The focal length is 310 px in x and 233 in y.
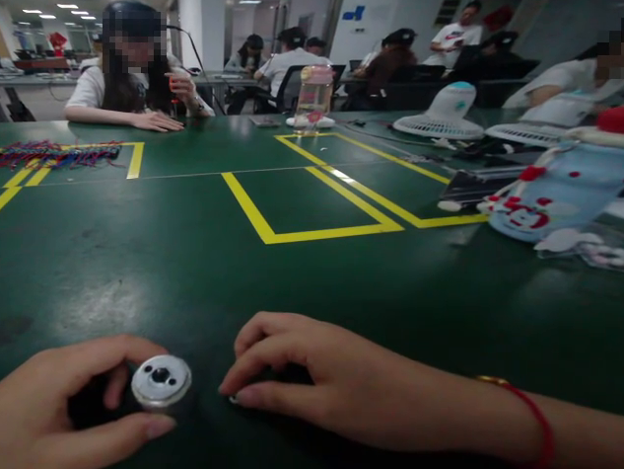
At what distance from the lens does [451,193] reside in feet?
1.779

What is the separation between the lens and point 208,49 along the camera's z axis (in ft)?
13.447

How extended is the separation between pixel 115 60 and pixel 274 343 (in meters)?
1.241

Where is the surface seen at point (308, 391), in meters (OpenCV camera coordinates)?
(-0.006, 0.116, 0.192)

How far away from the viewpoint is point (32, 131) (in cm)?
227.4

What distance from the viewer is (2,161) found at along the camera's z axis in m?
0.454

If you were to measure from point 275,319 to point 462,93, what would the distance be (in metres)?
0.955

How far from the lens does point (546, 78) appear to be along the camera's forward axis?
1.543m

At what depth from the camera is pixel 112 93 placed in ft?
2.830

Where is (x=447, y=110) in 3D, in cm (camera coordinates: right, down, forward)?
(34.7, -44.9, 92.0)

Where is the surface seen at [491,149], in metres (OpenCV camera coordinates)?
(0.373, -0.254, 0.792)

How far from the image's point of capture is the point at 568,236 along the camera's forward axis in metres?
0.439

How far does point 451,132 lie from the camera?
0.927 meters

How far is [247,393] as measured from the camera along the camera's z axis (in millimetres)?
203
